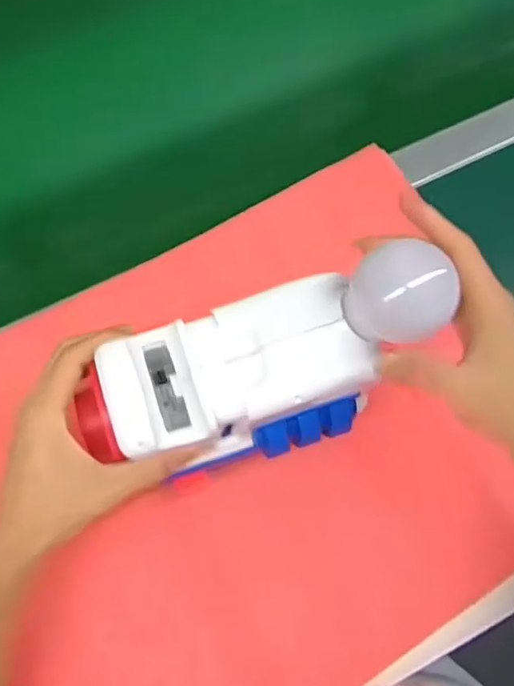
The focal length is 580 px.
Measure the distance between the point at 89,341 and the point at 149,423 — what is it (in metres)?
0.07

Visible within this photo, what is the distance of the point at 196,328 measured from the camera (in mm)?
357

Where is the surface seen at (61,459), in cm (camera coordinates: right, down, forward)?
(-11.6, 6.9, 33.9)

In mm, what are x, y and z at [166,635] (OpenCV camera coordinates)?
(-69, 222, 442)

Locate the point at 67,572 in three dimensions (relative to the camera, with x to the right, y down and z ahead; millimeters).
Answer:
(-143, 173, 432)

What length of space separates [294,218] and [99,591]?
0.35m

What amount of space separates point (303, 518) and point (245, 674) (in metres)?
0.12

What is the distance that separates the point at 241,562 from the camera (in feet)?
1.52

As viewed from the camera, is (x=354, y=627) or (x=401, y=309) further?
(x=354, y=627)

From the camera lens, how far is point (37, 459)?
33.9 centimetres

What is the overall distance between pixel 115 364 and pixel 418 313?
6.99 inches

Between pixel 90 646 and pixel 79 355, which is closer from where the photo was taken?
pixel 79 355

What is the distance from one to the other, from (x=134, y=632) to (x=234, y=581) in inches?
3.32

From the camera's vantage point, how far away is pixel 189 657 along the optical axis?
44.0cm

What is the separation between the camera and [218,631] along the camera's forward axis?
0.45 m

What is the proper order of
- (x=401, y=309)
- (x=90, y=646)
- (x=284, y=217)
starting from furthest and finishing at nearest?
(x=284, y=217), (x=90, y=646), (x=401, y=309)

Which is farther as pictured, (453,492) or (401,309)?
(453,492)

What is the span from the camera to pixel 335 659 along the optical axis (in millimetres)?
447

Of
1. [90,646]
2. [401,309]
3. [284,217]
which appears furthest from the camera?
[284,217]

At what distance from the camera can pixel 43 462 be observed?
338mm

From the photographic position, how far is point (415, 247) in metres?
0.33

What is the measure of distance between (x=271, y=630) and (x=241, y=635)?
0.93 inches

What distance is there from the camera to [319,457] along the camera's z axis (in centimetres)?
47.9
